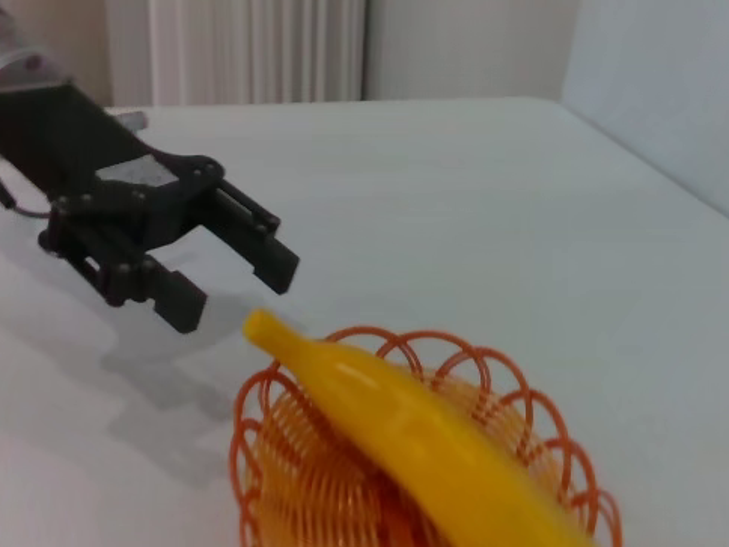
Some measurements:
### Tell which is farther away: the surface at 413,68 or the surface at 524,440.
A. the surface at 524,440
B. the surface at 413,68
B

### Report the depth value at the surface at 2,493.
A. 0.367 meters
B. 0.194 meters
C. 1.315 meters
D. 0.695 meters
A

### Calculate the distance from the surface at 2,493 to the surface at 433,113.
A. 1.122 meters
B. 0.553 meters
B

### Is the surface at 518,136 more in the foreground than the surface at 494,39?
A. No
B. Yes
B

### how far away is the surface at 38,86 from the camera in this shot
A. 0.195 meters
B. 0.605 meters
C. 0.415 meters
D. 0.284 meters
C

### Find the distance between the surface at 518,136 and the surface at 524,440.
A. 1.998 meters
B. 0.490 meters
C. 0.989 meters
B

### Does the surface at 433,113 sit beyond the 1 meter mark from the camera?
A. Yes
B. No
B

